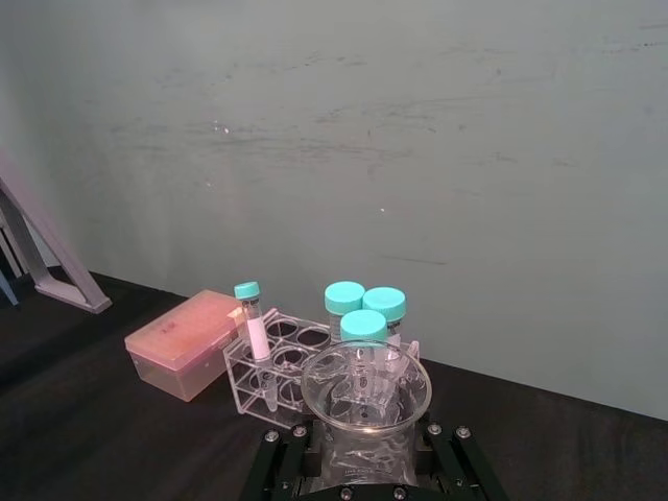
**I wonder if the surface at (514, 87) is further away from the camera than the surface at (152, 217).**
No.

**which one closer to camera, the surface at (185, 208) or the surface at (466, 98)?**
The surface at (466, 98).

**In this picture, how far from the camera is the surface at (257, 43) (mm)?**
693 mm.

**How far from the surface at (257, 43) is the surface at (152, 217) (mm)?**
546 mm.

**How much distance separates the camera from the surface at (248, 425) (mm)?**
381 mm.

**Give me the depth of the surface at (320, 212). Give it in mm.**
778 mm.

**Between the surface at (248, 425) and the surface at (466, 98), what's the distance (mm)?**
501 mm.

